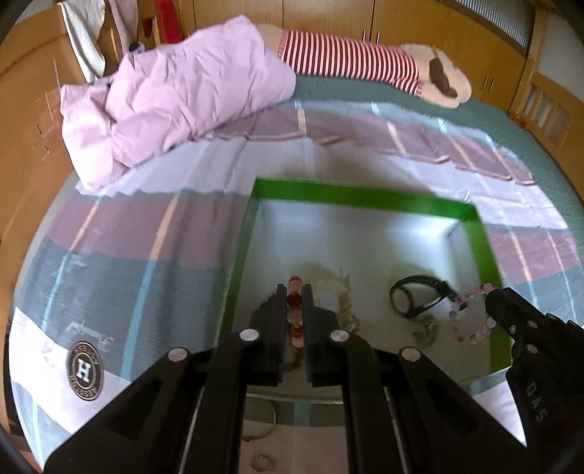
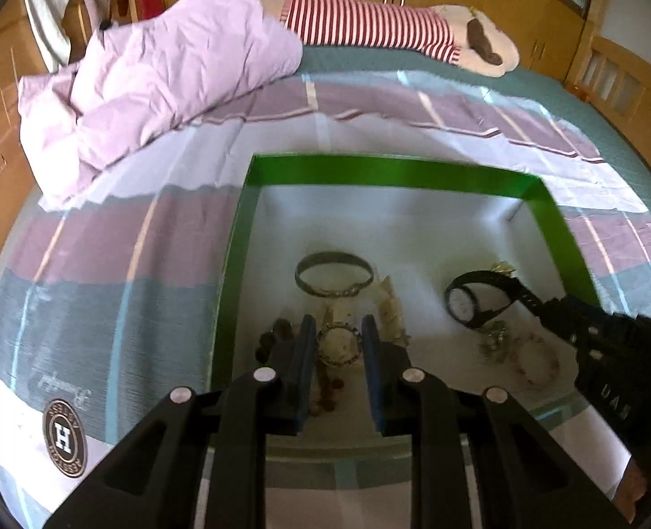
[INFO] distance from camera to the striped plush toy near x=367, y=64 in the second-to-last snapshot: 0.624 meters.
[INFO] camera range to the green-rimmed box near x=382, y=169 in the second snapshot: 0.215 meters.
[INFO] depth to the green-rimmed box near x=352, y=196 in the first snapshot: 0.248 meters.
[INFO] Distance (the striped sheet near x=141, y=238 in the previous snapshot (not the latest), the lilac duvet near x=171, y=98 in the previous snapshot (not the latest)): 0.270 meters.
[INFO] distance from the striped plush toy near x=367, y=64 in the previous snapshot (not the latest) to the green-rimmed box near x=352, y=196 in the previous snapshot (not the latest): 0.710 meters.
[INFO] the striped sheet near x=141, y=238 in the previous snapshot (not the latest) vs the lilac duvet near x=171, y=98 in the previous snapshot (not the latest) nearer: The striped sheet.
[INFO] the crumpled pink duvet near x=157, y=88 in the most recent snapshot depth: 0.289 meters.
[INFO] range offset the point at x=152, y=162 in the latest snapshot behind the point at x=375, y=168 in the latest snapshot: 0.101 meters.
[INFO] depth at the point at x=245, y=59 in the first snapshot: 0.392 meters.
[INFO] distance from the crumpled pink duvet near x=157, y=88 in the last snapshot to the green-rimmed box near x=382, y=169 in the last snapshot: 0.355 meters.
